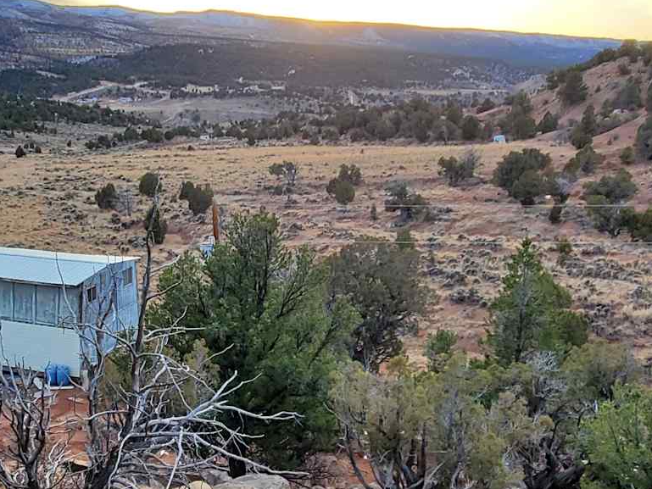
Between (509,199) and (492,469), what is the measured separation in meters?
30.5

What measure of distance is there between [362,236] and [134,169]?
21.9m

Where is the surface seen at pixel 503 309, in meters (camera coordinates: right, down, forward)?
(3.95, 1.48, 16.23)

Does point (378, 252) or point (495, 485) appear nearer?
point (495, 485)

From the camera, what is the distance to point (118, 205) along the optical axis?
35.7 meters

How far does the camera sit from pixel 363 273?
19.8 metres

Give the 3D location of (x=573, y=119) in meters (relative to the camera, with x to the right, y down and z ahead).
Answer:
(19.58, -9.93, 58.74)

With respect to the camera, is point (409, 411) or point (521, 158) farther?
point (521, 158)

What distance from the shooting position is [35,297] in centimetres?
1713

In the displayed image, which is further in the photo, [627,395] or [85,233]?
[85,233]

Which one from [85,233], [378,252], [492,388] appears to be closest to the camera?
[492,388]

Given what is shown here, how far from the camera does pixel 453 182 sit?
1624 inches

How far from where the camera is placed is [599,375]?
13.5 metres

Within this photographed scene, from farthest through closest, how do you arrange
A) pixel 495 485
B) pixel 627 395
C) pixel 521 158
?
1. pixel 521 158
2. pixel 627 395
3. pixel 495 485

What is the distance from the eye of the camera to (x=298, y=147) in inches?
2323

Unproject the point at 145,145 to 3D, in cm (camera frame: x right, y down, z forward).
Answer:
(-1604, -878, 6206)

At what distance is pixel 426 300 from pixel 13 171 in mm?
34840

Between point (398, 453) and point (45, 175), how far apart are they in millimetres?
41285

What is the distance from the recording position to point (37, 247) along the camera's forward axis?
96.5 feet

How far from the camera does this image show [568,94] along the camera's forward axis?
62021 millimetres

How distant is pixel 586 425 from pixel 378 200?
90.2ft

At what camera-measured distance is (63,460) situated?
4.98m

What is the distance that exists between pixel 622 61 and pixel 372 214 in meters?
38.7
